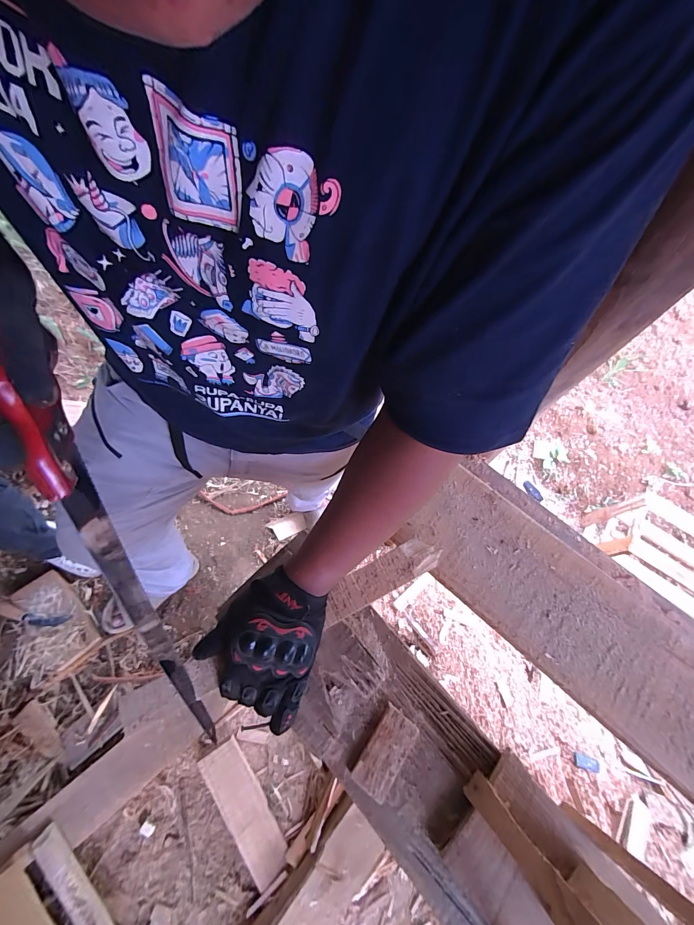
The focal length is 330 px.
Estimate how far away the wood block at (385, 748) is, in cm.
38.1
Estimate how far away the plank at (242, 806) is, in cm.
82.1
